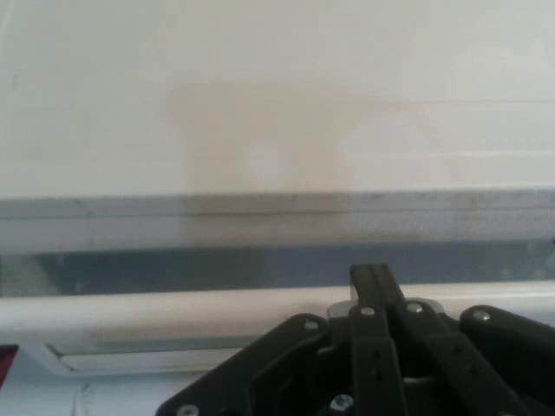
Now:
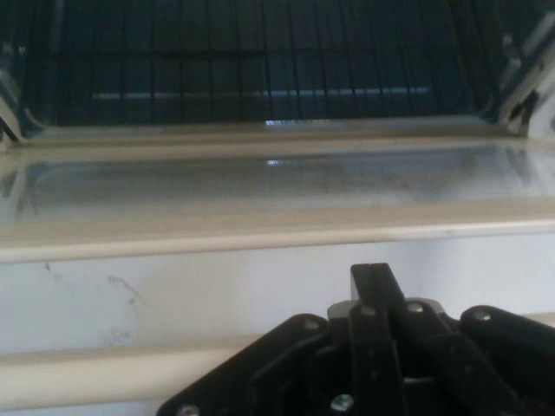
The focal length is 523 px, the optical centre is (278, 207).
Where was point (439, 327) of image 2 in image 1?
on the gripper
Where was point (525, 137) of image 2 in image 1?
hidden
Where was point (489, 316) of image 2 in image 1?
on the gripper
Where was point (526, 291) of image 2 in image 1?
out of view
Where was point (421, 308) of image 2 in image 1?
on the gripper
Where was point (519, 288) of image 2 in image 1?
out of view
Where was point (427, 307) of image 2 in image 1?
on the gripper
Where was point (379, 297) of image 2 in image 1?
on the gripper
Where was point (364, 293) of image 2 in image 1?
on the gripper
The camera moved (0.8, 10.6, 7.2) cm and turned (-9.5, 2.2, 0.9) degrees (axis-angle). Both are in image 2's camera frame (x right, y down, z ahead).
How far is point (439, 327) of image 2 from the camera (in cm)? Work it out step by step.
Match in image 1: it moves with the camera, so can't triangulate
Estimated depth ≈ 12.6 cm
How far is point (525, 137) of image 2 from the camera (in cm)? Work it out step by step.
Match in image 1: hidden, so can't triangulate
Estimated depth ≈ 43.1 cm
